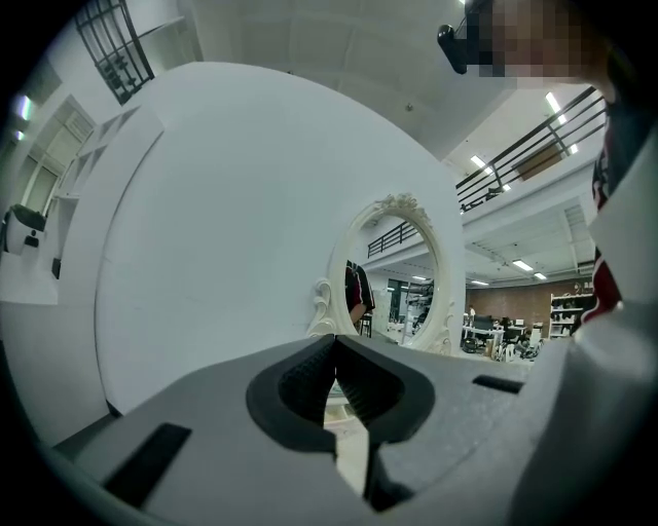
Query: I'd like the distance from the camera to point (318, 148).
[a] 31.7 cm [b] 61.3 cm [c] 8.4 cm [d] 16.4 cm
Result: b
Query: Judge whether point (194, 188) lies more than 20 cm away from the camera.
[a] No [b] Yes
Result: b
Query: How far does point (311, 303) lie from the point of view of this shot?
[a] 90.2 cm [b] 29.9 cm [c] 52.0 cm
Result: c
